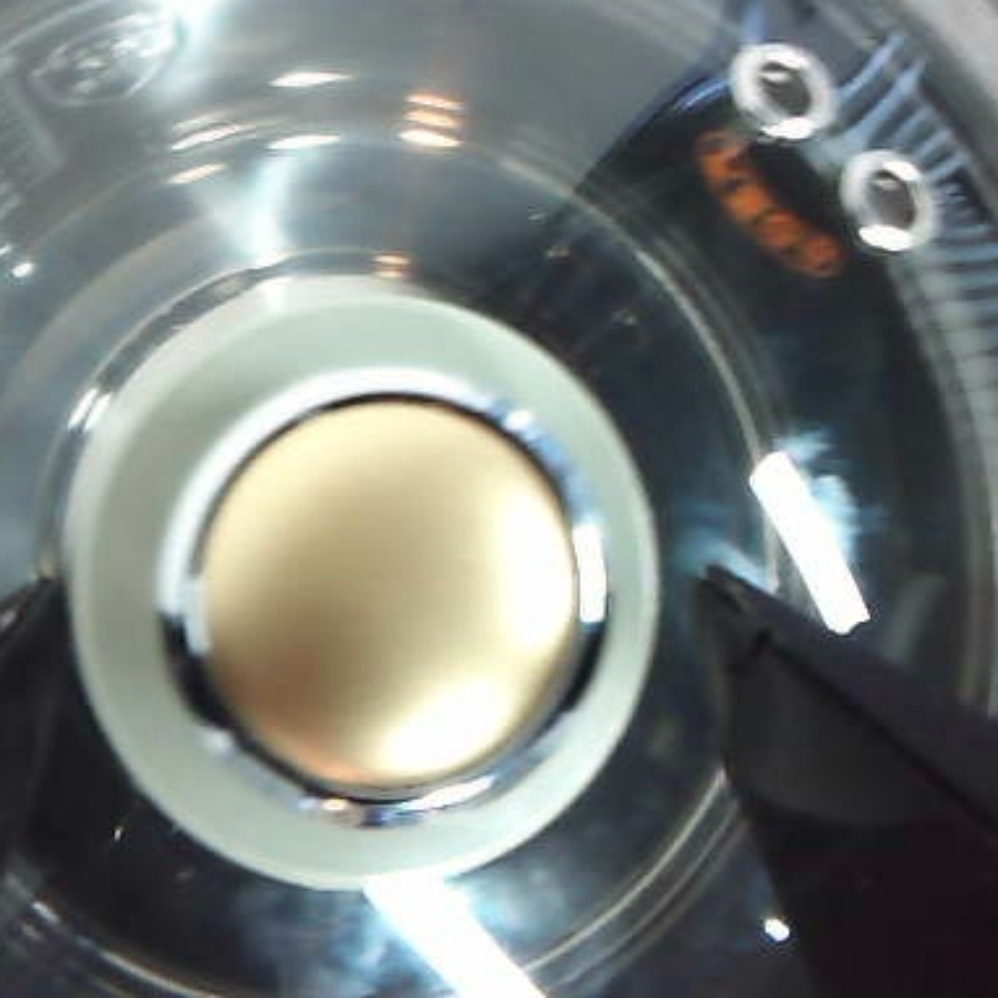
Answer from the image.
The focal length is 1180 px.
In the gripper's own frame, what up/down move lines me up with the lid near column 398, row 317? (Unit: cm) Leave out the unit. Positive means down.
-3.3

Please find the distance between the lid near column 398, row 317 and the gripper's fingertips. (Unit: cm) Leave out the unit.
3.5

